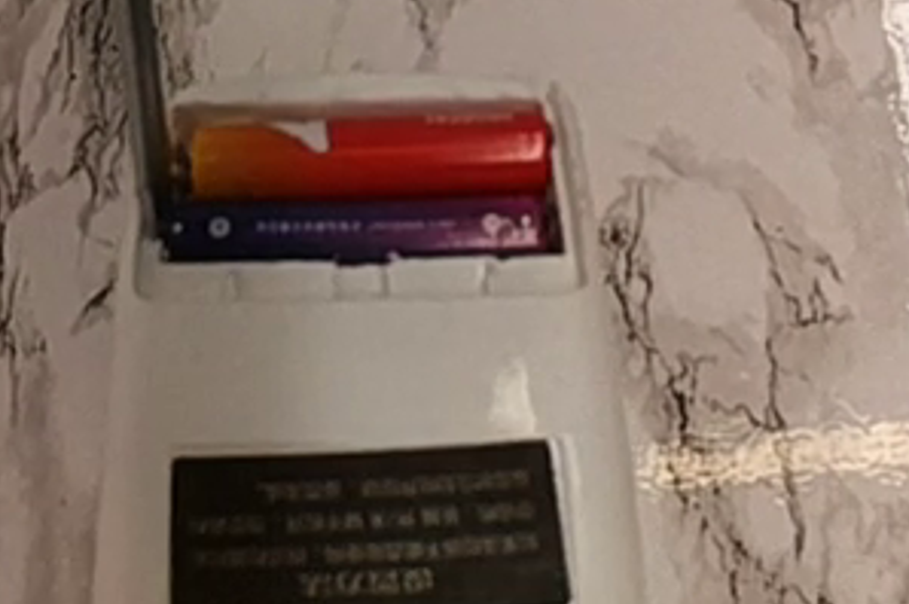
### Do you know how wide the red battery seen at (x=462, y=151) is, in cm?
1.0 centimetres.

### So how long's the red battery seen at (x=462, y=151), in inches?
1.7 inches.

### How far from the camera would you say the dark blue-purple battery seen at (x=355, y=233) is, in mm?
115 millimetres.

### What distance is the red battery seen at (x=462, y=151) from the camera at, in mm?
122 millimetres.

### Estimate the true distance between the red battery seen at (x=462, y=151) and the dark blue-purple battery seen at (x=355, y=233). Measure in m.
0.017 metres.

